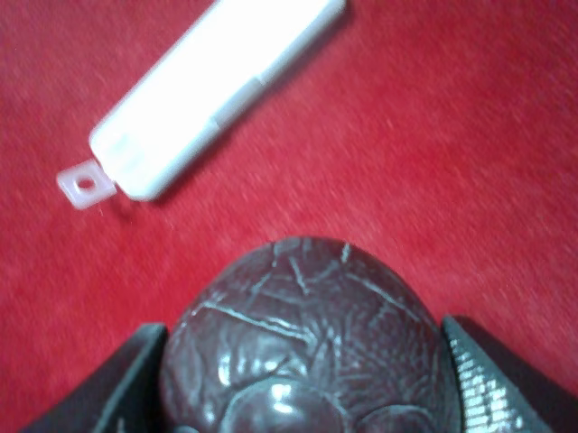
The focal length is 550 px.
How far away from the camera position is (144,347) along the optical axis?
9.2 cm

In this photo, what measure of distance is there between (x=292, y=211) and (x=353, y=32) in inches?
3.10

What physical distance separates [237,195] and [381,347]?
162mm

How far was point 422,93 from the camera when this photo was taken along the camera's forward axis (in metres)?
0.223

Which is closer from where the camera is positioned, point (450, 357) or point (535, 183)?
point (450, 357)

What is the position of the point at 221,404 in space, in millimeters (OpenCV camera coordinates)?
(-10, 28, 82)

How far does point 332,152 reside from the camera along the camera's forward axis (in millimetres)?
230

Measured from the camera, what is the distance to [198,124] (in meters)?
0.231

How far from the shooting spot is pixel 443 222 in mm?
218

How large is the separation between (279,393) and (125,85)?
206 millimetres

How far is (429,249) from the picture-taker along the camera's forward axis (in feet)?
0.719

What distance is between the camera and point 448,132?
220 mm

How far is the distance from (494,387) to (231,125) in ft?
0.587

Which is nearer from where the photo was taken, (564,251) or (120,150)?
(564,251)

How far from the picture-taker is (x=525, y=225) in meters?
0.211

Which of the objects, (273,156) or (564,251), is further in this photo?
(273,156)

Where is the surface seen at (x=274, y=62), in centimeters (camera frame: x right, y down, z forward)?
(-0.7, -6.3, 22.5)

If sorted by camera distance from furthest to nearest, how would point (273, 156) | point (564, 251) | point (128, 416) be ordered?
1. point (273, 156)
2. point (564, 251)
3. point (128, 416)

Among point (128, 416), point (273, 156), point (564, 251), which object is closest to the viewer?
point (128, 416)

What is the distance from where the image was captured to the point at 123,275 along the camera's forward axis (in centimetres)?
25.0

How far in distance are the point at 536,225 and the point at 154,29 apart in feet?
0.597

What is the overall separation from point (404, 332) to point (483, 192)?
142 millimetres

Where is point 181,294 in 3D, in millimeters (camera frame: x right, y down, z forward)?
(-48, 34, 243)
